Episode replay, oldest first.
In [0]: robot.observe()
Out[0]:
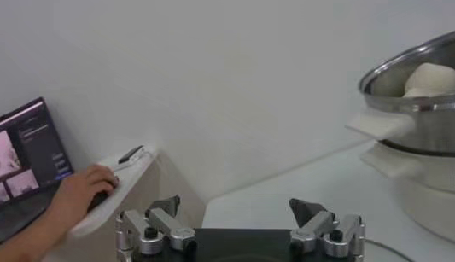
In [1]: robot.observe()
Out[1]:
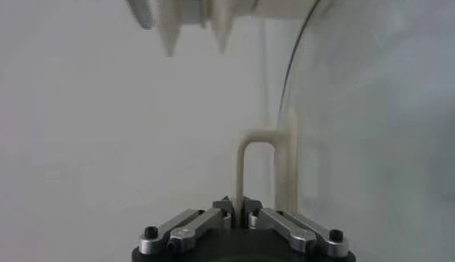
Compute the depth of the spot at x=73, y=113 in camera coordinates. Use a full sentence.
In camera coordinates, the spot at x=73, y=113 has a depth of 0.605 m.
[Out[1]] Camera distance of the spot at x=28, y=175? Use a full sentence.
Along the camera's viewing axis, the spot at x=28, y=175 is 0.605 m out.
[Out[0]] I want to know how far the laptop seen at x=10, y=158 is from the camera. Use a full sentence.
The laptop seen at x=10, y=158 has a depth from the camera of 0.774 m.
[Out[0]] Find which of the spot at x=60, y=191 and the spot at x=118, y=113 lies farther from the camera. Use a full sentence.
Ranking the spot at x=60, y=191 and the spot at x=118, y=113 by depth, the farther comes out as the spot at x=118, y=113.
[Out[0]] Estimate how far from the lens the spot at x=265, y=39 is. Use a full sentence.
From where the picture was taken, the spot at x=265, y=39 is about 0.663 m away.
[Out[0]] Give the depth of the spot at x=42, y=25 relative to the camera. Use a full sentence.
Along the camera's viewing axis, the spot at x=42, y=25 is 0.697 m out.
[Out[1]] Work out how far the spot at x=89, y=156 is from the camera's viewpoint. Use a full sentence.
Judging by eye, the spot at x=89, y=156 is 0.614 m from the camera.
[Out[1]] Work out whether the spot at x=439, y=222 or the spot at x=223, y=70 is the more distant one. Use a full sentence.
Of the spot at x=439, y=222 and the spot at x=223, y=70, the one with the larger depth is the spot at x=223, y=70.
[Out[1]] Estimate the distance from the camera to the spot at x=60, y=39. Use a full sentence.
Judging by eye, the spot at x=60, y=39 is 0.590 m from the camera.
